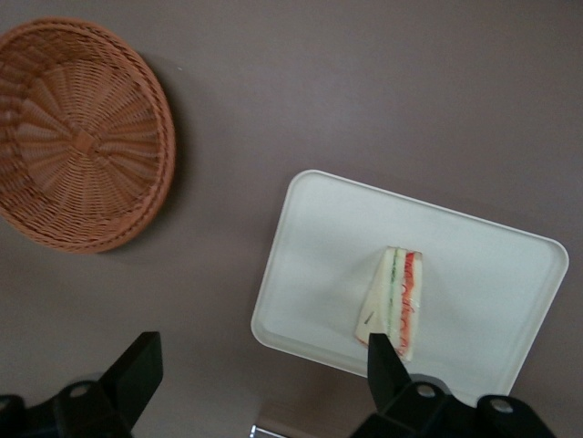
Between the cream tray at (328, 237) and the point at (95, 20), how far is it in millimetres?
430
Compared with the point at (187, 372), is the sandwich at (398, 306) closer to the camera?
yes
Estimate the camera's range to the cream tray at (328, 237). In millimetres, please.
489
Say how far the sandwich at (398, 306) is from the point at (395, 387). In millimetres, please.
334
